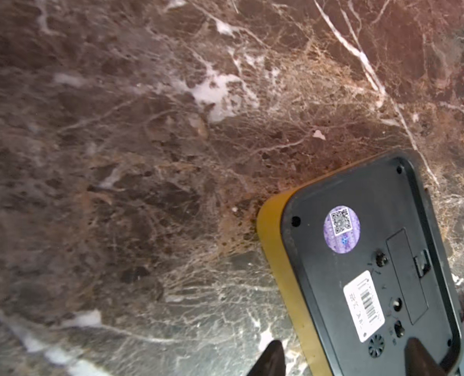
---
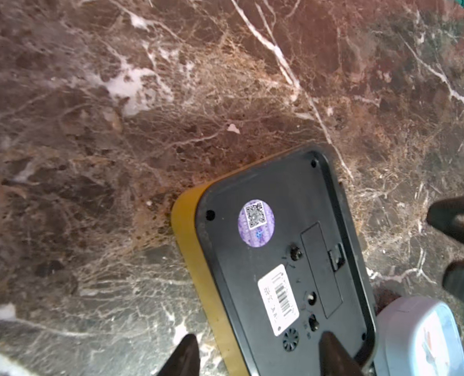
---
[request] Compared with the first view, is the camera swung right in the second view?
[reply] yes
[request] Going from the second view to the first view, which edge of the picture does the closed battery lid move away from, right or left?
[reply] left
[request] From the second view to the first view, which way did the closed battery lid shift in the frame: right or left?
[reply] right
